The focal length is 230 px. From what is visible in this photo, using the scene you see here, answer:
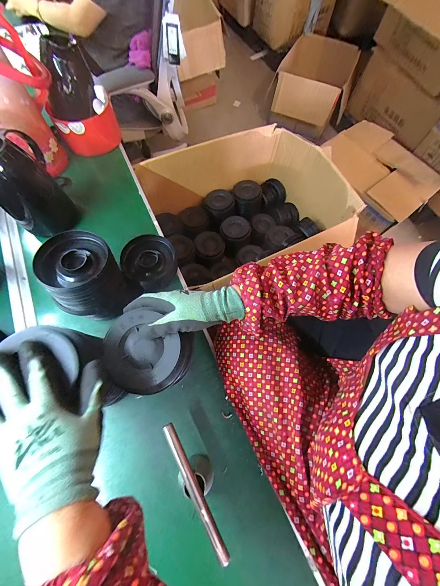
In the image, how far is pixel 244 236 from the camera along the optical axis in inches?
37.26

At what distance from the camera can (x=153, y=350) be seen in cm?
33.9

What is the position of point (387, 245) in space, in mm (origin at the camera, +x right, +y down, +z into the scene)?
(219, -62, 304)

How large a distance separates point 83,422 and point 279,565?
1.355 feet

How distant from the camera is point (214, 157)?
35.14 inches

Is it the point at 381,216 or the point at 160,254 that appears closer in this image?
the point at 160,254

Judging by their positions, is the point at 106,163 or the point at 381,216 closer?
the point at 106,163

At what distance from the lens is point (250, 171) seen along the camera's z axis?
3.222ft

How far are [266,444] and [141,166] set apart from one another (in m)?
0.84

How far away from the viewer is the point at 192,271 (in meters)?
0.82

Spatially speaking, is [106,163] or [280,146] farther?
[280,146]

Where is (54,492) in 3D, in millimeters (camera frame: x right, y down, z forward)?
(-147, 176, 206)

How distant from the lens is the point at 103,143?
0.72 meters

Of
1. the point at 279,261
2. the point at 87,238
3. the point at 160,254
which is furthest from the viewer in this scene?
the point at 160,254

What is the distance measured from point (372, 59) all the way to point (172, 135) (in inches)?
57.39

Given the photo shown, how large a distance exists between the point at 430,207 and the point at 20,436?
1965 millimetres

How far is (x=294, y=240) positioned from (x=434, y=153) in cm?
131.8

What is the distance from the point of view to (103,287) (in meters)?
0.44

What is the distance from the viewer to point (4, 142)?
0.45 meters

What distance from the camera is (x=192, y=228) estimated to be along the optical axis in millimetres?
936

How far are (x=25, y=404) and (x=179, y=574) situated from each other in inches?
14.90

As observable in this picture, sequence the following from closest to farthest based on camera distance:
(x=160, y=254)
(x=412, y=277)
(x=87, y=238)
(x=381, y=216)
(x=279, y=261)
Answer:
1. (x=412, y=277)
2. (x=279, y=261)
3. (x=87, y=238)
4. (x=160, y=254)
5. (x=381, y=216)

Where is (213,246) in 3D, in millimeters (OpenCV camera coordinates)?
(-26, -182, 918)
